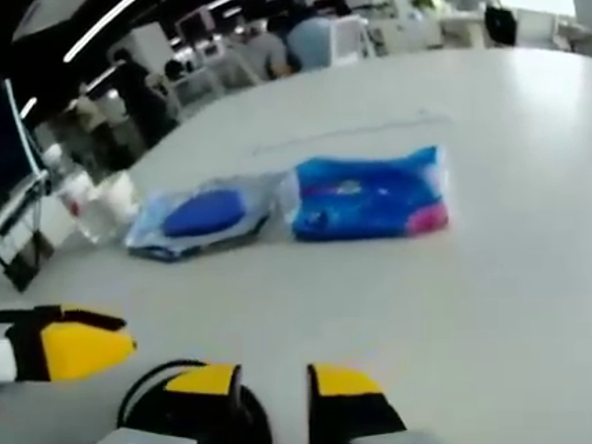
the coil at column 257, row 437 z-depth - 128 millimetres
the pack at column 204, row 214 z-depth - 317 millimetres
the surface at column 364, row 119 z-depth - 423 millimetres
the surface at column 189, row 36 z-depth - 2807 millimetres
